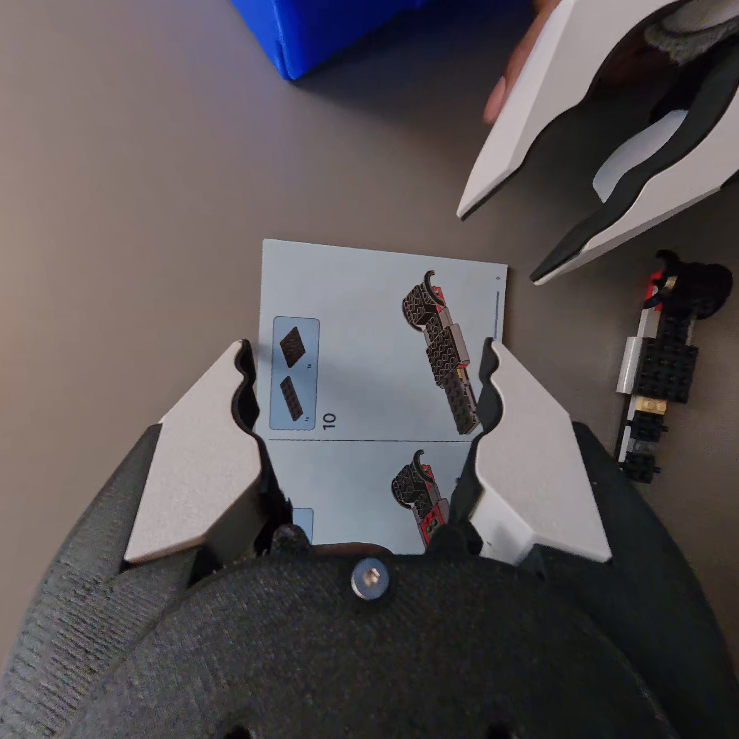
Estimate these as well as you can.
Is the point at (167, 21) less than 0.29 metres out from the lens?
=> Yep.
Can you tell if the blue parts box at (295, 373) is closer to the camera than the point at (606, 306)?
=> Yep.
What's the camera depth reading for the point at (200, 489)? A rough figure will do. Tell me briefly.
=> Around 0.07 metres.
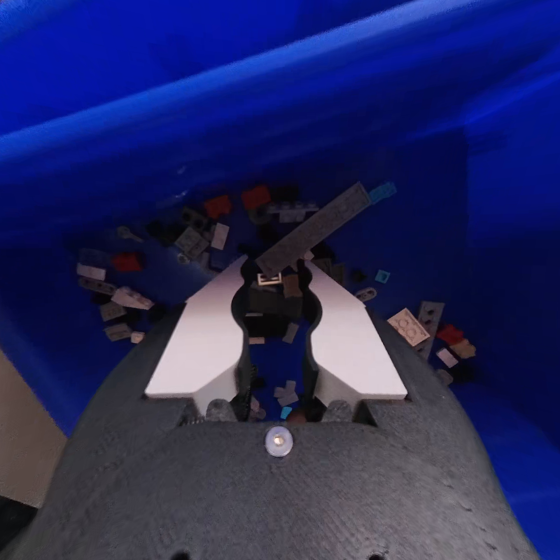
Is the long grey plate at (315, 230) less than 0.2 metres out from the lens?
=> Yep.
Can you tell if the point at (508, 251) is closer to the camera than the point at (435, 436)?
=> Nope.
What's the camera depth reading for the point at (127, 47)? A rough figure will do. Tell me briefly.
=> Around 0.06 metres.
